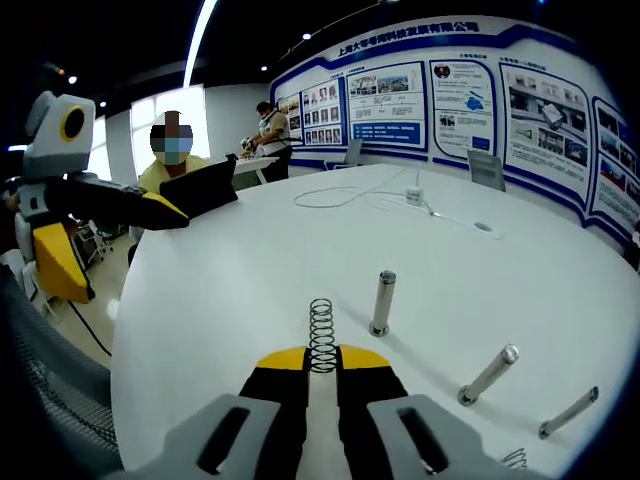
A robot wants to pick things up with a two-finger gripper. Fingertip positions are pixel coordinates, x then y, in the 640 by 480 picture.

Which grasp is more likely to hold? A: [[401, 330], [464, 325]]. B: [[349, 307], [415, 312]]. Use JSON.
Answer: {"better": "B", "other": "misses"}

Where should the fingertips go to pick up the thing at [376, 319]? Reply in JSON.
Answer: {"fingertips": [[353, 311], [409, 303]]}

